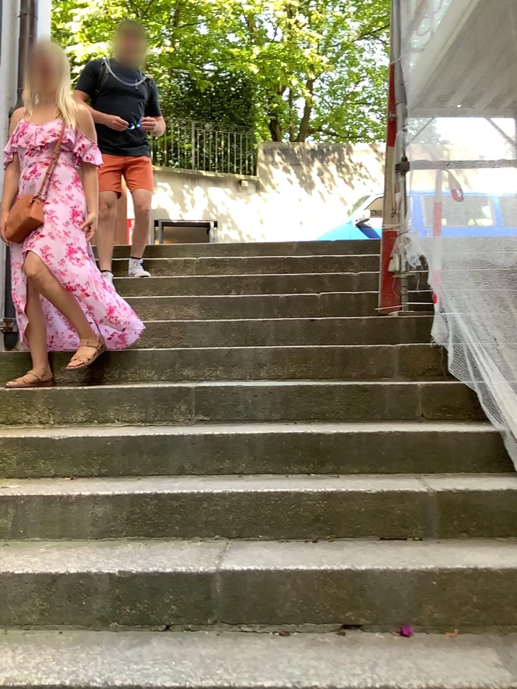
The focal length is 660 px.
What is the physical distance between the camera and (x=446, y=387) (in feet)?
9.90

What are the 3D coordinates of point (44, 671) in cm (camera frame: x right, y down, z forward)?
(-55, 84, 173)

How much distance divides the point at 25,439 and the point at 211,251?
8.15 feet

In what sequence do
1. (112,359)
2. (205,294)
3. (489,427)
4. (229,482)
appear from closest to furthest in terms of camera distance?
(229,482), (489,427), (112,359), (205,294)

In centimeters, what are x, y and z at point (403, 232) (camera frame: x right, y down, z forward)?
(83, -65, 377)

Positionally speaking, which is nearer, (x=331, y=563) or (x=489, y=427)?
(x=331, y=563)

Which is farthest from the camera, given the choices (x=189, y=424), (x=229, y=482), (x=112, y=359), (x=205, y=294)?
(x=205, y=294)

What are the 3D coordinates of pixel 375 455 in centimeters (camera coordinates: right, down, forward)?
(46, 43, 259)

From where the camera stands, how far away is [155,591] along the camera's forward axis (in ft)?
6.55

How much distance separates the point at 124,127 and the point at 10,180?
45.1 inches

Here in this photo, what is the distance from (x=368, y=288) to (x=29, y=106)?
2182 mm

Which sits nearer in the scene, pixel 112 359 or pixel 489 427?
pixel 489 427

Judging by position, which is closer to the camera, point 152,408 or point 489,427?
point 489,427

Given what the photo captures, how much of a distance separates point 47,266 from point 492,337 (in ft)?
6.42

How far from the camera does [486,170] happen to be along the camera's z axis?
2546 mm

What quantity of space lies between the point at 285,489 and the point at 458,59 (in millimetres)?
1986

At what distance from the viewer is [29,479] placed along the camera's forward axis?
2520 mm

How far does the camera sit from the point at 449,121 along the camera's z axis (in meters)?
2.95

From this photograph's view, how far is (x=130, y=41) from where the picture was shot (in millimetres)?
4229

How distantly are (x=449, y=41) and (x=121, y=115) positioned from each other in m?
2.18

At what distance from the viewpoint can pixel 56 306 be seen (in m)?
3.17

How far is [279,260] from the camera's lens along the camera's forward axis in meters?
4.66

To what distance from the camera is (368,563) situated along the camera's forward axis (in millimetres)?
1954
